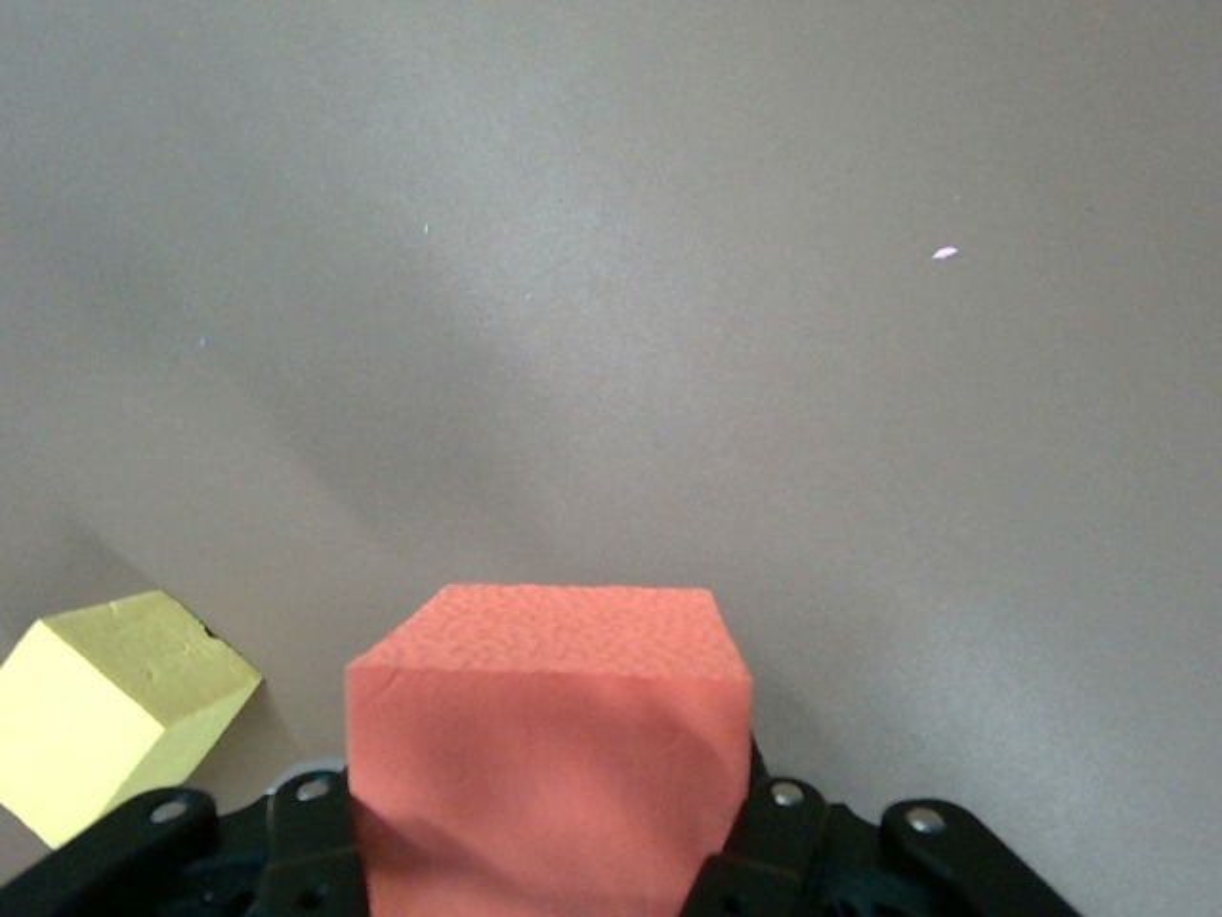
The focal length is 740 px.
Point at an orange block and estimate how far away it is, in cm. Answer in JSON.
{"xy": [548, 736], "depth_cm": 10.9}
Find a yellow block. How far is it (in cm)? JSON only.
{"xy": [121, 692], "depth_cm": 25.3}
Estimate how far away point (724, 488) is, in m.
0.30
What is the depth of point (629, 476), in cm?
30.1
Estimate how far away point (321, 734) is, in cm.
31.2
